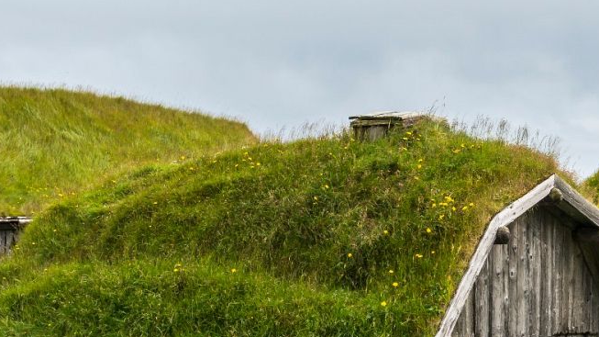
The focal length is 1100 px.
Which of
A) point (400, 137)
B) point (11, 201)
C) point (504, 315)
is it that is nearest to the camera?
point (504, 315)

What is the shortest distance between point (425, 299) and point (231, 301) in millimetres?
2643

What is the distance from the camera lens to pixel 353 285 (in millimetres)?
14149

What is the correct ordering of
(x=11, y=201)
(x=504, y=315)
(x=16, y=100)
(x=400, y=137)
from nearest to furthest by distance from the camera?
(x=504, y=315) < (x=400, y=137) < (x=11, y=201) < (x=16, y=100)

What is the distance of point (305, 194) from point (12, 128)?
2296 cm

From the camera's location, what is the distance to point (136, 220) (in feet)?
58.0

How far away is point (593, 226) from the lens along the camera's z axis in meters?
14.9

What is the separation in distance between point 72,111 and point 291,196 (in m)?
24.3

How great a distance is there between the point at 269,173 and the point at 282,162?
315 mm

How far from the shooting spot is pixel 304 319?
1348cm

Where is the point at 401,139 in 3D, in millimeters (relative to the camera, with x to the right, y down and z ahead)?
(1546, -446, 16661)

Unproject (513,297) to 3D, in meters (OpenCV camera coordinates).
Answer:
(2.83, 1.71, 14.30)

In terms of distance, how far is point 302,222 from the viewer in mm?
15519

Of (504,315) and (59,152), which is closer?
(504,315)

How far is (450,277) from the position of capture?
43.5ft

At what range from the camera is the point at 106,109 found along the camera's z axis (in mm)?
40142

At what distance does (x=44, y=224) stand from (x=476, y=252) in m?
9.04

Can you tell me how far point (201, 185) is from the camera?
17773 mm

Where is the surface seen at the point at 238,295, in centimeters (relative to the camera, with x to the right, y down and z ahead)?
(-80, 166, 1450)

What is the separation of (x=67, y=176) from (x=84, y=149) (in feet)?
7.61

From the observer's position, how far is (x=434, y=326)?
1291 cm

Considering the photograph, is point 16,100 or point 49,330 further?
point 16,100

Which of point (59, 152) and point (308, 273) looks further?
point (59, 152)
